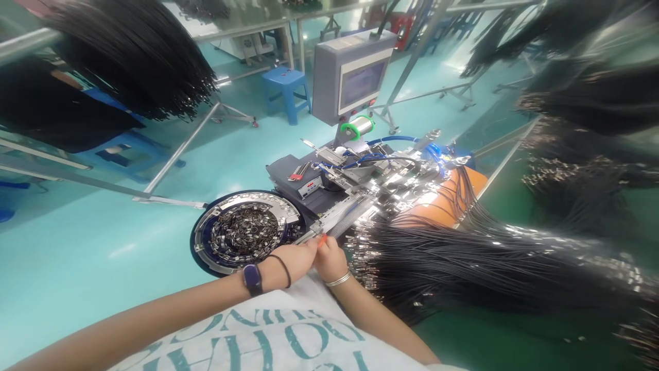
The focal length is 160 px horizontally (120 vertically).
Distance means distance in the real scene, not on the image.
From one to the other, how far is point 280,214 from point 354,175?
0.29 metres

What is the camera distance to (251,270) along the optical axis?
0.24 m

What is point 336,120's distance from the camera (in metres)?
0.50

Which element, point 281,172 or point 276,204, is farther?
point 281,172

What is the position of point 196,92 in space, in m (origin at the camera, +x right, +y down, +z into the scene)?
(-0.779, -0.755, 0.996)

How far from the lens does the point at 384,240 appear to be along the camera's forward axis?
456 millimetres

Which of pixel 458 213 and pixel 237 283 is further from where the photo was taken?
pixel 458 213

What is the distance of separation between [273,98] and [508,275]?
2032 mm

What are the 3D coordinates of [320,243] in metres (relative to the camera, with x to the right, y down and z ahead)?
(-0.006, 0.166, 0.343)

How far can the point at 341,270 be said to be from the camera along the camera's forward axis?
1.100 ft

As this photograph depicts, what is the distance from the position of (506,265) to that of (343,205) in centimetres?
43.3

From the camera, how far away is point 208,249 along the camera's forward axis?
0.41 m

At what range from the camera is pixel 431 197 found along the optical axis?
0.55 meters

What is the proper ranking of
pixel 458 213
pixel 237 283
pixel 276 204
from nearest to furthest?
pixel 237 283 < pixel 276 204 < pixel 458 213

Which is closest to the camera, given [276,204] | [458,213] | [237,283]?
[237,283]

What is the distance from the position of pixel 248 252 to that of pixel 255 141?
71.78 inches

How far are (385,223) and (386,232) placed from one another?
3.5 centimetres

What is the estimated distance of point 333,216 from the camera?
49.3 cm

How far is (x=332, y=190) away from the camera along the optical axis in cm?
68.1

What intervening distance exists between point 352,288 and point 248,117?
1.90m

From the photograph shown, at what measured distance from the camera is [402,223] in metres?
0.50

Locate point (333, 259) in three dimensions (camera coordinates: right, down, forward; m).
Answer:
(0.021, 0.204, 0.330)
